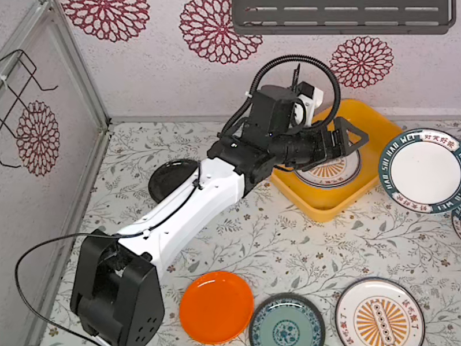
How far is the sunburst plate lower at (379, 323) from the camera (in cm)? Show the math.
Edge pixels: (334, 323), (424, 323)
Real span ≈ 18.0 cm
Span in pixels = 424 - 334 = 90 px
Focal length ≈ 430 px
Distance from the camera = focal length * real span / span in pixels = 430 * 18.0 / 90 = 86.0 cm
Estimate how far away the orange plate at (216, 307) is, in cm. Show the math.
Edge pixels: (198, 274), (233, 340)
Real span ≈ 15.5 cm
Span in pixels = sqrt((233 - 198)^2 + (340 - 274)^2) = 75 px
Distance from the camera = focal length * real span / span in pixels = 430 * 15.5 / 75 = 88.9 cm
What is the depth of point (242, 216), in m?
1.04
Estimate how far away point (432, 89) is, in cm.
123.3
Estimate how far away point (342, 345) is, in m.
0.83
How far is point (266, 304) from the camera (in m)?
0.89
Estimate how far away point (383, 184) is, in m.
0.83
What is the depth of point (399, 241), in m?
1.00
